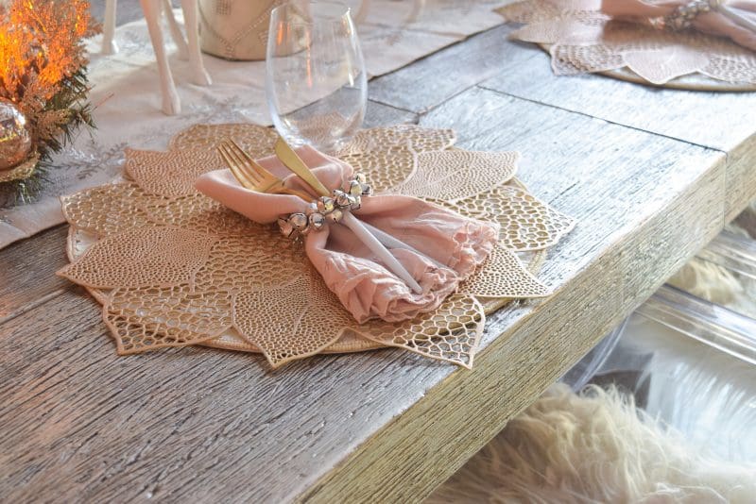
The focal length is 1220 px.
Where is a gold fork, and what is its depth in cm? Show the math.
Location: (276, 186)
Endpoints: (217, 148), (421, 288)
Span in pixels = √((421 - 217)² + (288 - 148)²) = 247 px
Actual span ≈ 19.2 cm
Distance from the camera = focal length · actual span / span in pixels = 1220 · 19.2 / 247 = 94.8 cm
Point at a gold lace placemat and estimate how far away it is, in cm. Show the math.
Location: (266, 272)
Endpoints: (59, 272), (573, 223)
Span in pixels = √((573 - 59)² + (272 - 223)²) = 516 px
Actual span ≈ 38.6 cm
Distance from the camera = focal length · actual span / span in pixels = 1220 · 38.6 / 516 = 91.3 cm
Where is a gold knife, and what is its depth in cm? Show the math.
Location: (347, 217)
Endpoints: (277, 142), (420, 291)
Span in pixels = √((420 - 277)² + (291 - 142)²) = 207 px
Actual span ≈ 15.2 cm
Distance from the camera = focal length · actual span / span in pixels = 1220 · 15.2 / 207 = 89.6 cm
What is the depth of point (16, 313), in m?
0.876
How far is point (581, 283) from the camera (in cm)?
91.1
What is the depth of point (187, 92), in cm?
123.2
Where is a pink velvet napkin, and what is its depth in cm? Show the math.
Location: (357, 258)
Endpoints: (198, 178), (468, 275)
Span in pixels = √((468 - 198)² + (275 - 178)²) = 287 px
Actual span ≈ 20.9 cm
Distance from the camera = focal length · actual span / span in pixels = 1220 · 20.9 / 287 = 88.8 cm
